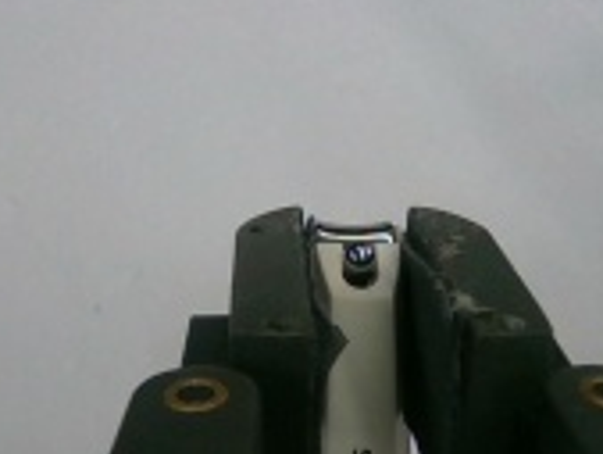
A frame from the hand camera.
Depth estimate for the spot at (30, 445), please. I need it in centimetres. 16 centimetres
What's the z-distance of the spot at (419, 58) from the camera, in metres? 0.19 metres
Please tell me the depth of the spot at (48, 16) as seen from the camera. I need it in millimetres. 213 millimetres
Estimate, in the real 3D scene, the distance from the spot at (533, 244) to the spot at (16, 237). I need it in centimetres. 12 centimetres
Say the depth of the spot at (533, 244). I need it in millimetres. 167 millimetres
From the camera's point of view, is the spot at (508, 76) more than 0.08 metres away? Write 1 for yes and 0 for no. 1
